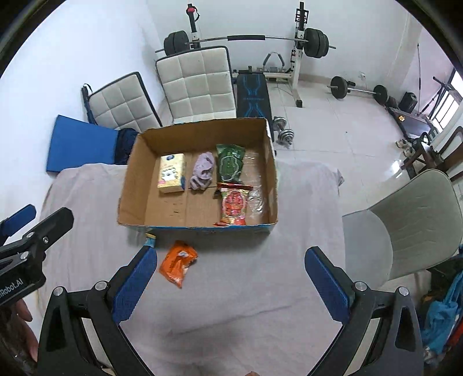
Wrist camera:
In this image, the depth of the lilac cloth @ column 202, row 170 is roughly 40 centimeters.
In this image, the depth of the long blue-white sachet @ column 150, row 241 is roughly 40 centimeters.
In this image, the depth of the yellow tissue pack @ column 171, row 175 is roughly 41 centimeters.
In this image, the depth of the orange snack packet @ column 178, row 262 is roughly 36 centimeters.
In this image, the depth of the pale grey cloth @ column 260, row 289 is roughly 35 centimeters.
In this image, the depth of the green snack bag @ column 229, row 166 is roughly 41 centimeters.
